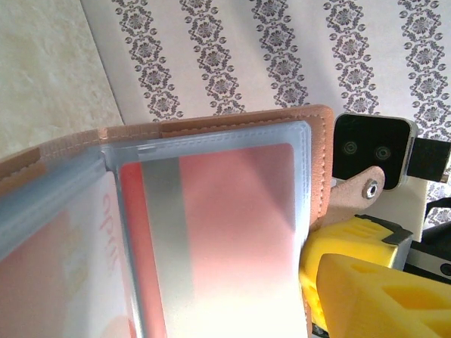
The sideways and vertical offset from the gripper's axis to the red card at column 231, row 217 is 8 millimetres right and 12 millimetres up.
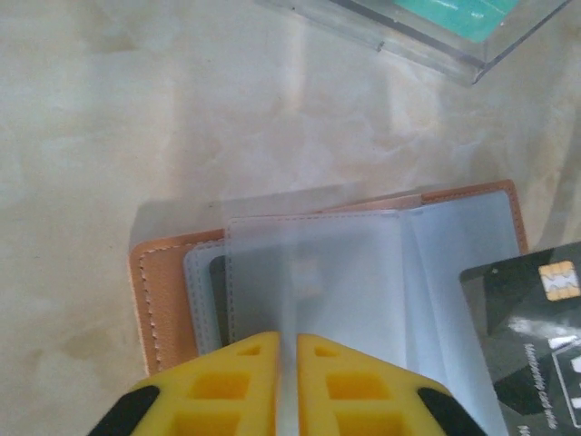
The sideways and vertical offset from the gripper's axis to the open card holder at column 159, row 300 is 33 millimetres left and 13 millimetres up.
